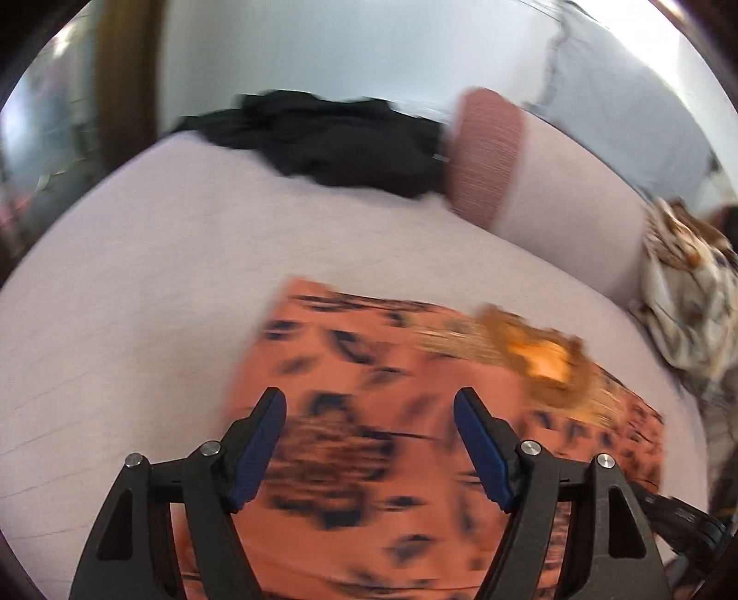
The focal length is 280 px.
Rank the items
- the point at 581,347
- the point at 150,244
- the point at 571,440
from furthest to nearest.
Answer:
the point at 581,347 → the point at 150,244 → the point at 571,440

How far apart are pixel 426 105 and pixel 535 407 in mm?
606

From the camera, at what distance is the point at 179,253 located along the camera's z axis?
19.2cm

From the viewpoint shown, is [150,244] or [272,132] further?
[272,132]

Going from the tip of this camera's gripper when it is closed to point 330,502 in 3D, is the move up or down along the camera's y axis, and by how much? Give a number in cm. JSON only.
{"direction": "down", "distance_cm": 5.1}

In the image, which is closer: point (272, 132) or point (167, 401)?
point (167, 401)

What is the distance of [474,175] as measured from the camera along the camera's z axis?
0.364m

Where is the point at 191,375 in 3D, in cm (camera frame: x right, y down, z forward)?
(-10.3, 3.5, 13.9)

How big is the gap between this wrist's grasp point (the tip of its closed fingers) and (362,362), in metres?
0.031

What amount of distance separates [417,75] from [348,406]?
0.681m

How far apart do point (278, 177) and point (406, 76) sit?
0.462 meters

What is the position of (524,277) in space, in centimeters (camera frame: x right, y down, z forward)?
(19.2, -4.7, 30.6)

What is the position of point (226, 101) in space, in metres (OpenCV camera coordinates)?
(-0.406, -0.618, 0.562)

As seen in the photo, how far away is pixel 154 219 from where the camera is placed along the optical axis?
0.209m

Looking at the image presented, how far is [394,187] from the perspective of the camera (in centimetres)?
32.1

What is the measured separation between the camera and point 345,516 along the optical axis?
106 mm

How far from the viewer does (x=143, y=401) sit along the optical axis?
0.119 metres

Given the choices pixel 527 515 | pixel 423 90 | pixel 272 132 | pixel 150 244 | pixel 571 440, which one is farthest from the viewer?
pixel 423 90

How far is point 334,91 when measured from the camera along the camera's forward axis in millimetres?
525

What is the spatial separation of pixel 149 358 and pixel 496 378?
0.714 feet

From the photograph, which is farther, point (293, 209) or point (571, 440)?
point (293, 209)

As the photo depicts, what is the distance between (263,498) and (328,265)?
17.3cm

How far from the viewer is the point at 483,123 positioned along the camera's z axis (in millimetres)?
336

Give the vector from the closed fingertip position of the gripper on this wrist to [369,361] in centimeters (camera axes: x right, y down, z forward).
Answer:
(0.1, -0.8, 3.2)

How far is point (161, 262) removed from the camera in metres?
0.181

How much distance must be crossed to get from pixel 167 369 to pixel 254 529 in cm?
10.4

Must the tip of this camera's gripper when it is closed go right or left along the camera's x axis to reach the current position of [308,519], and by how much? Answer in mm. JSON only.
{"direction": "left", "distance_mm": 26}
